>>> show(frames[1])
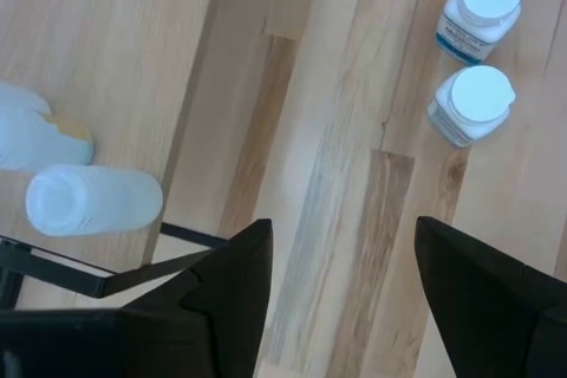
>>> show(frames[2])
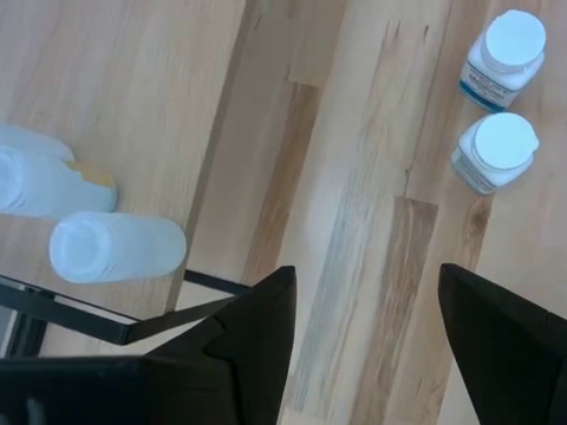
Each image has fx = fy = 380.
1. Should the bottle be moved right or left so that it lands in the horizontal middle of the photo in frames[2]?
left
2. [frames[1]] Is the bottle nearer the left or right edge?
right
